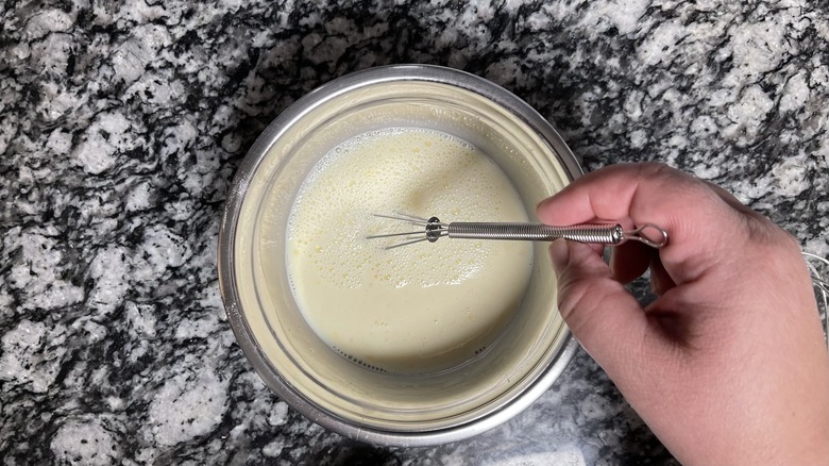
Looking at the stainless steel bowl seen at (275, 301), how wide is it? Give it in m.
0.169 m.
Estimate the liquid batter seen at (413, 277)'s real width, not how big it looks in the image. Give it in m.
0.120 m.
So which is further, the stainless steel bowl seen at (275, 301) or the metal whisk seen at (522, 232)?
The stainless steel bowl.
